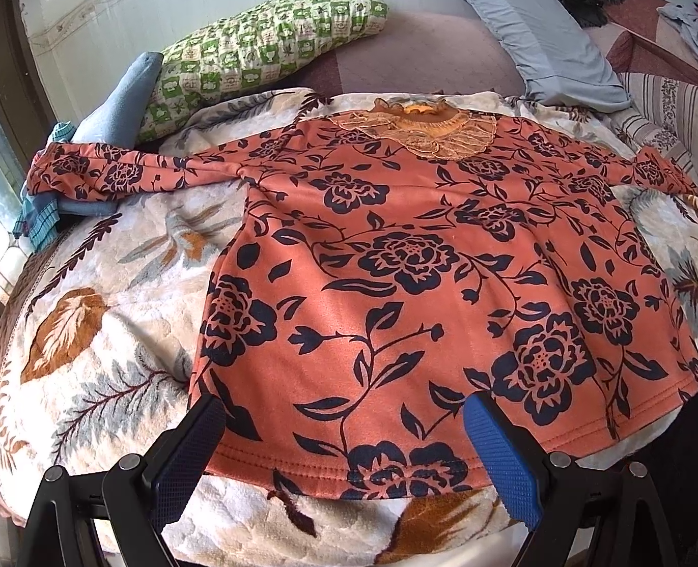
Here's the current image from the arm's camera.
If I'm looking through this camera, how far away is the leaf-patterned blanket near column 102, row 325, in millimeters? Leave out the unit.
277
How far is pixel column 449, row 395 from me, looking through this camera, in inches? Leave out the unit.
8.0
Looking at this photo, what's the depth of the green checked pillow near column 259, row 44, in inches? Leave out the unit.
20.4
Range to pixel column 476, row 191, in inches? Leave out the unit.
15.0
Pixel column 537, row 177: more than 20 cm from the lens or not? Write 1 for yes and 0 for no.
1
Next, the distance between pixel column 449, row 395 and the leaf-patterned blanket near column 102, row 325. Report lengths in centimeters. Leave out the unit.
35.8
